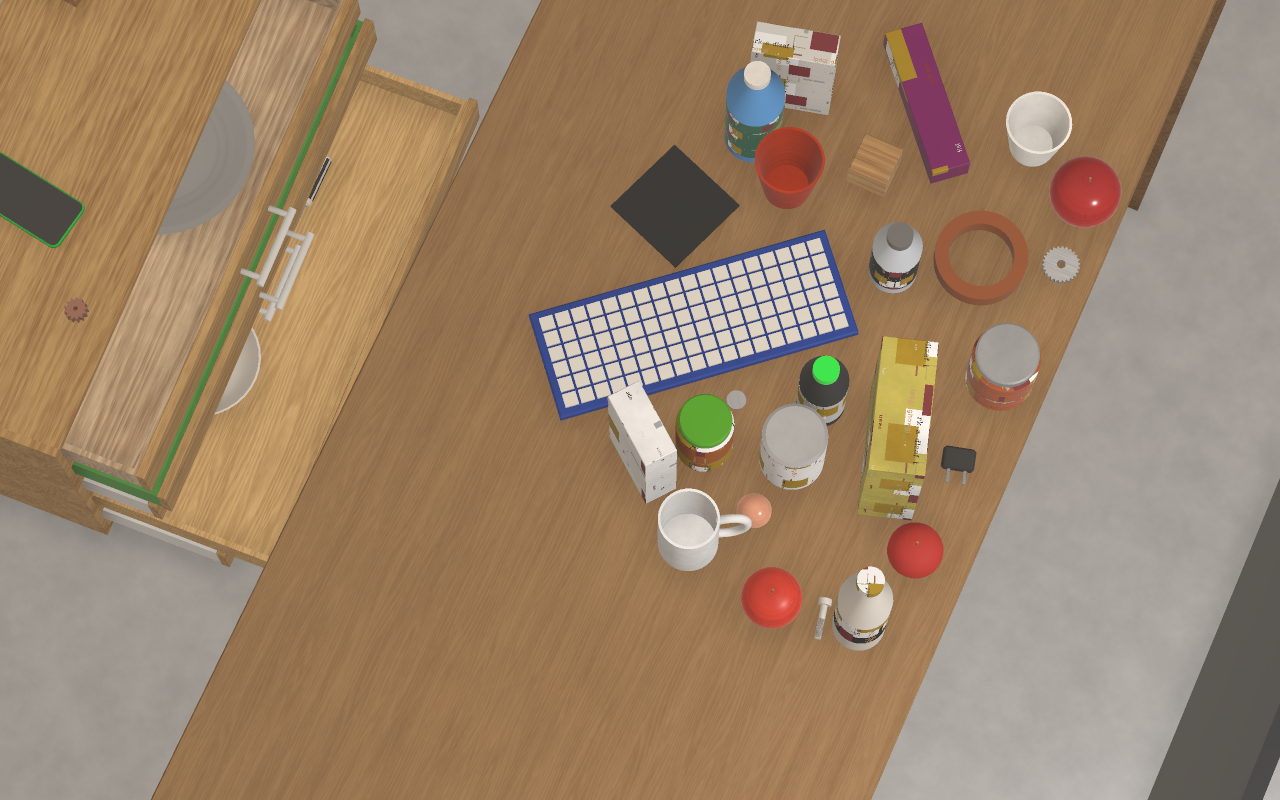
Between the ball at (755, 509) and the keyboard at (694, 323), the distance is 0.8 feet.
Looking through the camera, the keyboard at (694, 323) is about 13.0 feet away.
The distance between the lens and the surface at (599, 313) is 13.0 feet.
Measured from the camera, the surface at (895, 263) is 12.8 feet away.
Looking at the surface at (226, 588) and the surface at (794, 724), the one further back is the surface at (226, 588).
